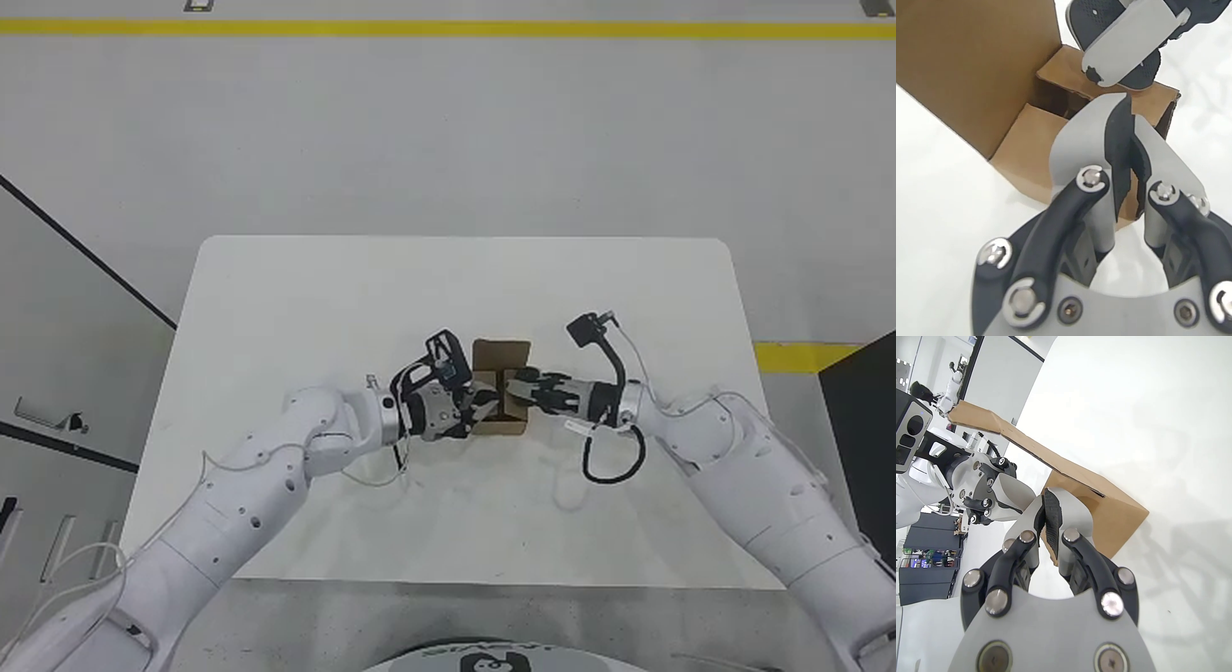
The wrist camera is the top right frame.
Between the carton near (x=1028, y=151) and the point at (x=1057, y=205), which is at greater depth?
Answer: the carton near (x=1028, y=151)
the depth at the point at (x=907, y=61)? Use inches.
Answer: ~4 in
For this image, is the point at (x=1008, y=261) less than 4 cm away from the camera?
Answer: no
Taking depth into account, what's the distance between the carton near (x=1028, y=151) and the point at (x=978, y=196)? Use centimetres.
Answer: ~10 cm
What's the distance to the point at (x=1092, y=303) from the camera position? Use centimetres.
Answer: ~7 cm
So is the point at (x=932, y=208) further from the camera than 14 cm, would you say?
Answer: yes
